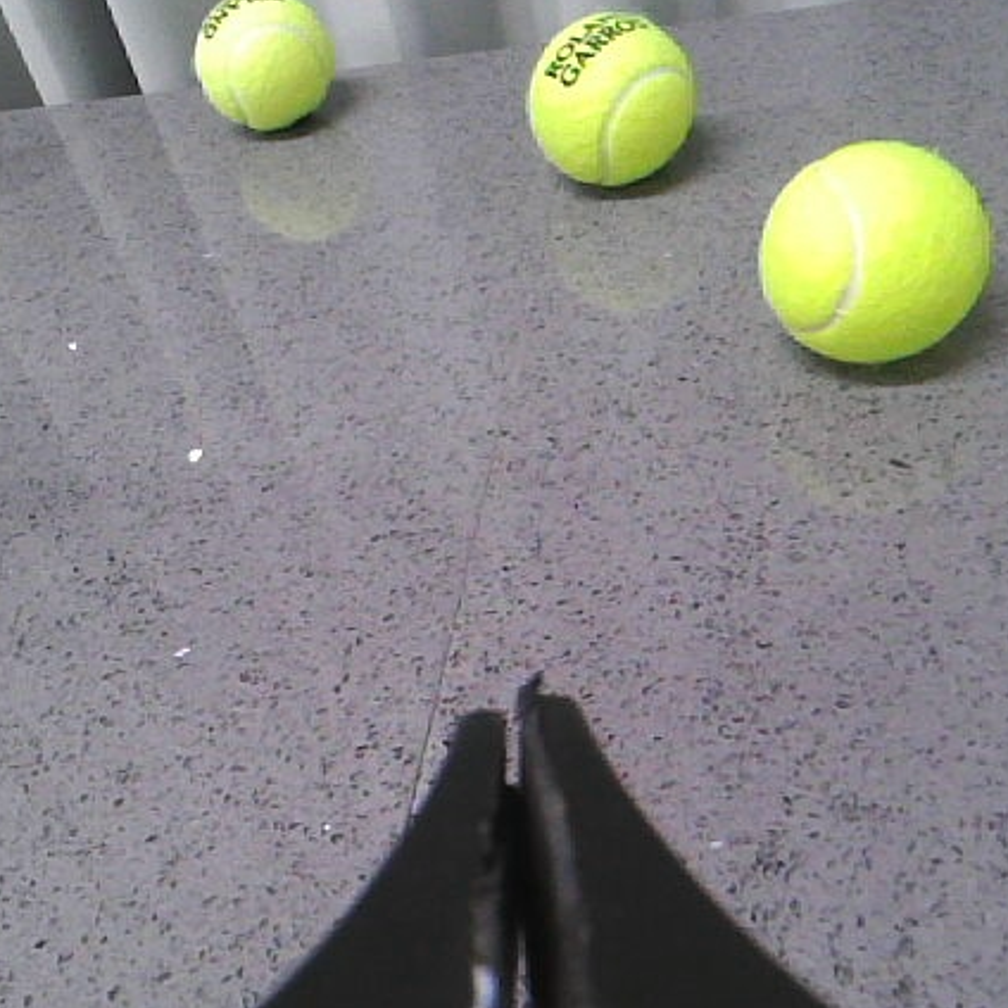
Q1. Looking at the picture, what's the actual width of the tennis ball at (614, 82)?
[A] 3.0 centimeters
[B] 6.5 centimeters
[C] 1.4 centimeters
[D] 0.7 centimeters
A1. [B]

